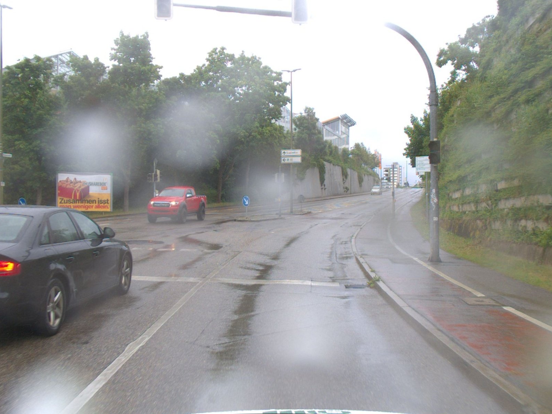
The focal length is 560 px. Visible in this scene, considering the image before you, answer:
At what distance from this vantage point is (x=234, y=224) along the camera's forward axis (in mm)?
31392

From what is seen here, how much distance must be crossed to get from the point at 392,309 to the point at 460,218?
46.7 feet

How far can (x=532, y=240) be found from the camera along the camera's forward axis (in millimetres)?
13321

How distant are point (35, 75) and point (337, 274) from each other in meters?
32.4

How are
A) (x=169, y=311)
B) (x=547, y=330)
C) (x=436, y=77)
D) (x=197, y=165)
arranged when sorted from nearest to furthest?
(x=547, y=330)
(x=169, y=311)
(x=436, y=77)
(x=197, y=165)

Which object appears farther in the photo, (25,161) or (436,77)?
(25,161)

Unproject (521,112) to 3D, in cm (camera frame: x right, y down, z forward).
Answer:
(750, -273, 1696)

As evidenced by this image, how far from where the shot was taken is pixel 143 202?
5146 cm

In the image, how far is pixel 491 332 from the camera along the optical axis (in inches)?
243

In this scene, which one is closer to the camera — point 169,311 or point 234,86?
point 169,311

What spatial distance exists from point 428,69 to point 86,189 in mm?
31586

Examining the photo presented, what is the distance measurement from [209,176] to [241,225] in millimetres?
29668

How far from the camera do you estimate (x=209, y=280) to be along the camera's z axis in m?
10.9

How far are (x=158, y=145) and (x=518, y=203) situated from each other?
112 ft

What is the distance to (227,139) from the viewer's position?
5059 cm

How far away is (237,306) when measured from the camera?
8265 millimetres

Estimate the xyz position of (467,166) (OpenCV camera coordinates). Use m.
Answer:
(7.86, -1.59, 22.86)

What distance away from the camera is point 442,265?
42.3 ft

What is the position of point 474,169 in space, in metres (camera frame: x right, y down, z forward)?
(7.10, -1.29, 19.91)

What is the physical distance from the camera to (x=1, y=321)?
5205 mm

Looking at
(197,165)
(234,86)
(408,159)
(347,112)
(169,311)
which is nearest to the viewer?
(169,311)

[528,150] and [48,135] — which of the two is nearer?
[528,150]

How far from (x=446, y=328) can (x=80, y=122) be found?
40443 millimetres
